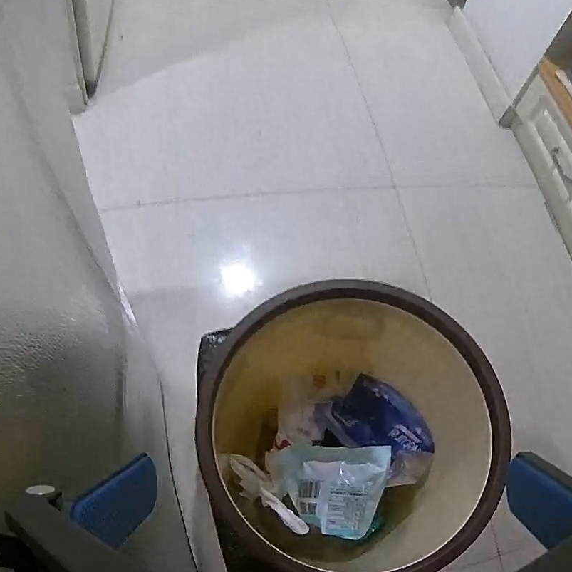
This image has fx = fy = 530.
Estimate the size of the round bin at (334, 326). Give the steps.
Actual span ~ 24.4 cm
Opposite edges: (250, 314), (456, 557)
Span in the image = sqrt((456 - 250)**2 + (557 - 314)**2) = 319 px
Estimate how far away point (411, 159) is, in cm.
119.2
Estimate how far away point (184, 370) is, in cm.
90.6
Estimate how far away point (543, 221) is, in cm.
120.8
